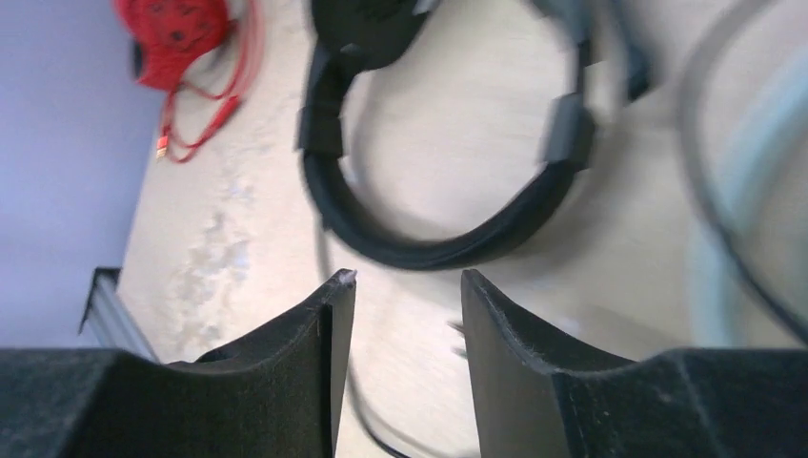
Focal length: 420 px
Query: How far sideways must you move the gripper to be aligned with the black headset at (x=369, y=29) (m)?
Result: 0.021 m to the left.
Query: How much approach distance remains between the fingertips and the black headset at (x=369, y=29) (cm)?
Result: 14.5 cm.
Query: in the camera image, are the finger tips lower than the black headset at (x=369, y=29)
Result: Yes.
